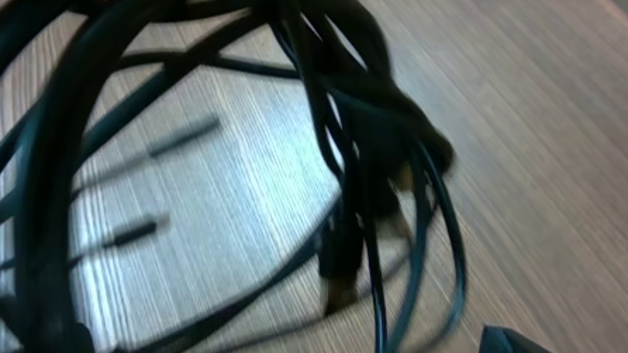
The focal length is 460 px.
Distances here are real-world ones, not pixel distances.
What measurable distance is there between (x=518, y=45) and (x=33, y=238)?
44.3 cm

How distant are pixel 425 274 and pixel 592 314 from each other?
113mm

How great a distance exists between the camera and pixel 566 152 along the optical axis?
37.6 cm

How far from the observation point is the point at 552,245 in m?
0.344

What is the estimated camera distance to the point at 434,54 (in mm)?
432

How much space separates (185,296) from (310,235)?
0.107 metres

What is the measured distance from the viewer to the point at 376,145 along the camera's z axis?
130 millimetres

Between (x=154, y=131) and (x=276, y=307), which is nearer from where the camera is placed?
(x=276, y=307)

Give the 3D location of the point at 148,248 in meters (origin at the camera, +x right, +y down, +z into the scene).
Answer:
(-0.135, 0.059, 0.366)

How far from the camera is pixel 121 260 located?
0.363m

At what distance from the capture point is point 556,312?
32.2 centimetres

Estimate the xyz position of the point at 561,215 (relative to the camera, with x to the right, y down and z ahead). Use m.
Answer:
(0.187, 0.030, 0.353)

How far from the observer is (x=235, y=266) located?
0.354 meters

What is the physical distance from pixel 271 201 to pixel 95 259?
152mm

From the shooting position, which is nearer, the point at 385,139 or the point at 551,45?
the point at 385,139

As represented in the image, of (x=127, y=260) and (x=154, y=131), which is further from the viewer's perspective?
(x=154, y=131)

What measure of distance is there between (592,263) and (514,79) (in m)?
0.169

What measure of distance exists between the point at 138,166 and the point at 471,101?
11.77 inches

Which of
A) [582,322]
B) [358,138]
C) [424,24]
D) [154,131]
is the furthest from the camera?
[424,24]

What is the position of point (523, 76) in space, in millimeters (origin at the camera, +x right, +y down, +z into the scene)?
(185, -88, 413)

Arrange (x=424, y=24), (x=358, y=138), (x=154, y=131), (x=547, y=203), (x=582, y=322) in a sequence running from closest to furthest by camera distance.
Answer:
(x=358, y=138), (x=582, y=322), (x=547, y=203), (x=154, y=131), (x=424, y=24)

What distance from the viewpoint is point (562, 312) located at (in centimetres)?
32.2

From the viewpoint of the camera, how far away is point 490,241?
0.349 metres
